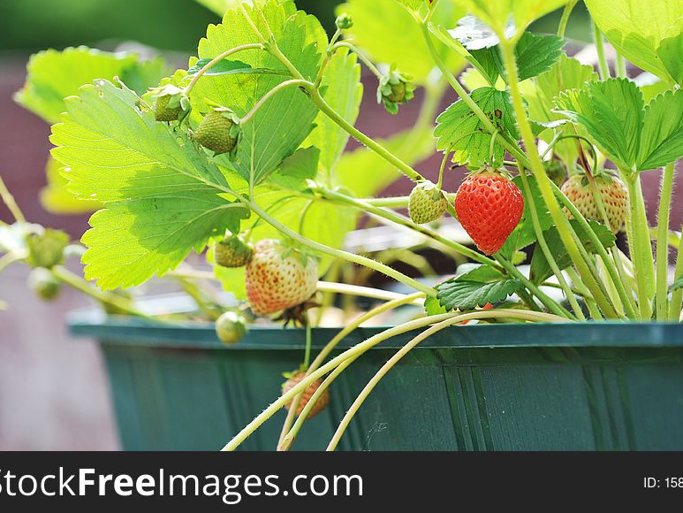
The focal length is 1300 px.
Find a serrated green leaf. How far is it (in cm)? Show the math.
Location: (137, 187)
Endpoints: (80, 89), (181, 259)
Size in pixels = sqrt((181 - 80)**2 + (259 - 89)**2) = 198 px
Actual size ~ 7.6 cm
Depth = focal length * actual size / size in pixels = 1300 * 7.6 / 198 = 49.9 cm
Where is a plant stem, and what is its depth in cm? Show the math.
Location: (375, 341)
Endpoints: (224, 447), (561, 317)
Size in pixels = sqrt((561 - 224)**2 + (447 - 317)**2) = 361 px
Actual size ~ 13.4 cm
Depth = focal length * actual size / size in pixels = 1300 * 13.4 / 361 = 48.3 cm
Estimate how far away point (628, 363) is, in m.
0.451
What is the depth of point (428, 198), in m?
0.488
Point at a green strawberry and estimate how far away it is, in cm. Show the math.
Location: (218, 131)
Endpoints: (206, 148), (232, 111)
Size in pixels = sqrt((232 - 206)**2 + (148 - 111)**2) = 45 px
Actual size ~ 1.6 cm
Depth = focal length * actual size / size in pixels = 1300 * 1.6 / 45 = 46.2 cm
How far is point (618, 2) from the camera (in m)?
0.483
